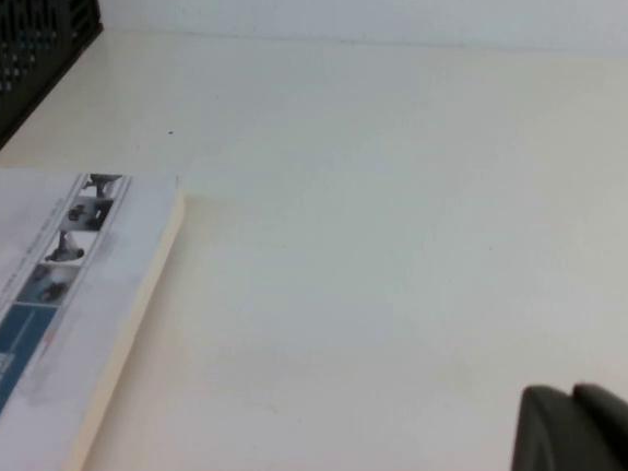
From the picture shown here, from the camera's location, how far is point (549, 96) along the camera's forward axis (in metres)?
0.507

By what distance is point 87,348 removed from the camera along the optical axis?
277mm

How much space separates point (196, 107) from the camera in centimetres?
49.2

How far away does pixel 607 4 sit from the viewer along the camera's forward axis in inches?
21.31

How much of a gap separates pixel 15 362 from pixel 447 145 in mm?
304

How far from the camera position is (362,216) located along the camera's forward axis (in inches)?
15.38

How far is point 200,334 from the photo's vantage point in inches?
12.48

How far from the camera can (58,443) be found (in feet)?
0.795

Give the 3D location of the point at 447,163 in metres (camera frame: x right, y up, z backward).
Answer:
(0.088, 0.047, -0.436)

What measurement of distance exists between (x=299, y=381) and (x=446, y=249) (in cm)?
12.3

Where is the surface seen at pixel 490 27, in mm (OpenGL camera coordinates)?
(148, 173, -563)

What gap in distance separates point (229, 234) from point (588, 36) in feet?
1.208

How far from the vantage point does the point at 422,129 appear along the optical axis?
47.0 cm

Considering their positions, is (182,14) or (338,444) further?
(182,14)

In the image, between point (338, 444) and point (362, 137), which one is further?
point (362, 137)

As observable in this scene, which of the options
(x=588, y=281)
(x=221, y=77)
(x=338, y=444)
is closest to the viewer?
(x=338, y=444)

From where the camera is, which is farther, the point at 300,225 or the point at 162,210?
the point at 300,225

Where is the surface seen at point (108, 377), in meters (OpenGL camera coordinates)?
(-0.086, -0.060, -0.274)

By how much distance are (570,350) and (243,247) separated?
0.580 feet

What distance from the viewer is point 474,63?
21.66 inches

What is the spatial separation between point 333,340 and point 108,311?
106mm

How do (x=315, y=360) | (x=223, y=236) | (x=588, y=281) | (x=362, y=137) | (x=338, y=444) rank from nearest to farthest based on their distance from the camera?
(x=338, y=444), (x=315, y=360), (x=588, y=281), (x=223, y=236), (x=362, y=137)

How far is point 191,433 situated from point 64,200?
15.4 centimetres
